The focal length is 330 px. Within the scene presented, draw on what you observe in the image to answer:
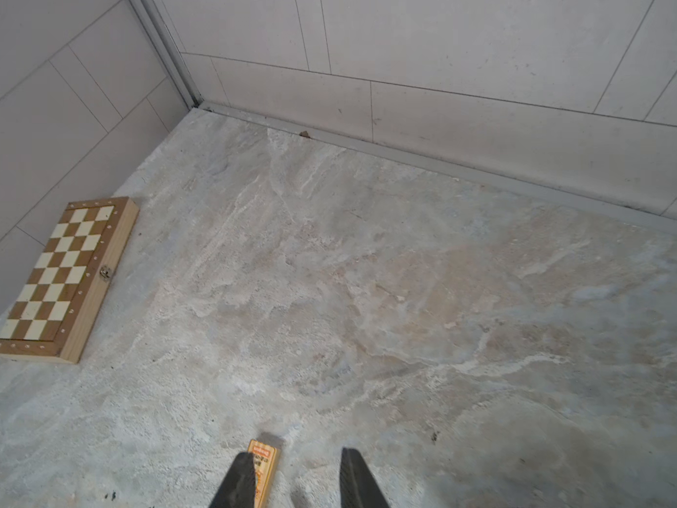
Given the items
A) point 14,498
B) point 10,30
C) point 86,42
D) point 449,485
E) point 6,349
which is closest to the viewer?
point 449,485

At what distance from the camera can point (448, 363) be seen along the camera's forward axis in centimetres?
32.2

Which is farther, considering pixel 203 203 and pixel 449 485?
pixel 203 203

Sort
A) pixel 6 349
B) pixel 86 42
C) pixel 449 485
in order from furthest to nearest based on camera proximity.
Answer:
pixel 86 42 > pixel 6 349 > pixel 449 485

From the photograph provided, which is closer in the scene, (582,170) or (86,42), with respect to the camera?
(582,170)

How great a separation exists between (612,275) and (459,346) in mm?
156

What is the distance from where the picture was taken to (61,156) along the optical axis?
0.50 metres

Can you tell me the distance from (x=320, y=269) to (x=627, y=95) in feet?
1.04

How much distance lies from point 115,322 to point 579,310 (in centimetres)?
52.3

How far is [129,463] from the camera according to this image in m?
0.30

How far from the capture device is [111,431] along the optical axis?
32.5cm

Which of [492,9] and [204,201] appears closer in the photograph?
[492,9]

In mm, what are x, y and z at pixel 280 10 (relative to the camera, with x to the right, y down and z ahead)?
(-80, -292, 443)

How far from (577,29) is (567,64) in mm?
27

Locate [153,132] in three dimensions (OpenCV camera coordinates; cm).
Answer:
(-37.2, -22.6, 63.0)

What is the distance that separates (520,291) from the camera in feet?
1.15

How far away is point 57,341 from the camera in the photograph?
0.36 metres

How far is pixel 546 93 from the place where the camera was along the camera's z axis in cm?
37.0

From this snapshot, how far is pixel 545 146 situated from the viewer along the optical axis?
15.99 inches

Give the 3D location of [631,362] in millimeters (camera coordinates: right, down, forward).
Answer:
(242, 86, 306)

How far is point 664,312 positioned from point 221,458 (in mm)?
420

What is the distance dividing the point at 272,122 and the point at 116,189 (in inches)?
12.90

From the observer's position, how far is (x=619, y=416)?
0.940 feet
